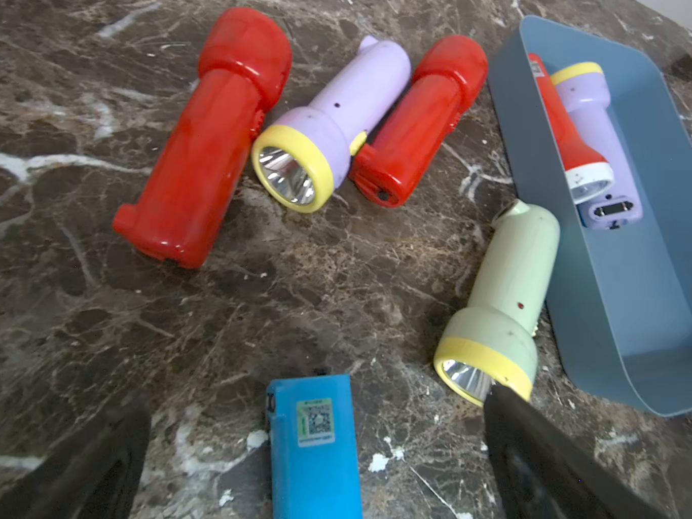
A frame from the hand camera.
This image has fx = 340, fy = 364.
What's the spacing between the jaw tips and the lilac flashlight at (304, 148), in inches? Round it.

4

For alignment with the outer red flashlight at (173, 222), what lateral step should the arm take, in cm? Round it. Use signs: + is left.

6

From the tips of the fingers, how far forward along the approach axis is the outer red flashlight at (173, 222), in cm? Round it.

6

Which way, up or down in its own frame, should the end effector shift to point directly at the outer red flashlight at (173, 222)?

up

